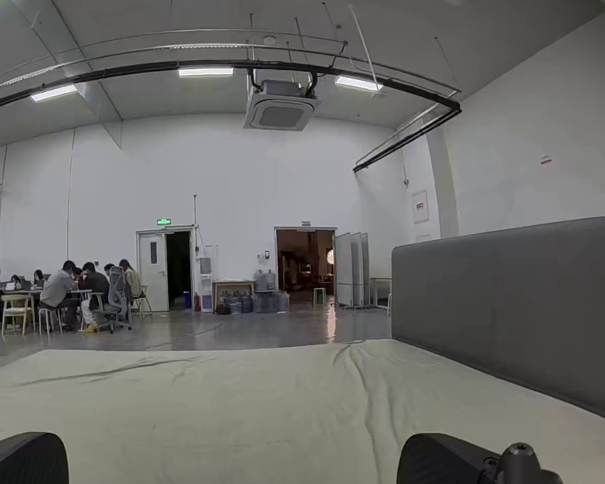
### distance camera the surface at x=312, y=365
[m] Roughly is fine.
1.1 m

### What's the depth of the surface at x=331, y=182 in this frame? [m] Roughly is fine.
8.1 m

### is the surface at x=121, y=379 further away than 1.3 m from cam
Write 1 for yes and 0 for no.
0

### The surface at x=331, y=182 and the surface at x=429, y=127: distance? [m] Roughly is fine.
3.3 m

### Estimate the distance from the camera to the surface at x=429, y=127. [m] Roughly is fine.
5.5 m

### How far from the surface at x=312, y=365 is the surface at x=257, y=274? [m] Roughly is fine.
6.2 m

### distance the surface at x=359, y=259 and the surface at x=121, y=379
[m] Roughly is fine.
6.5 m

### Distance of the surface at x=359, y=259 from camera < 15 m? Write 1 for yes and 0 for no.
1

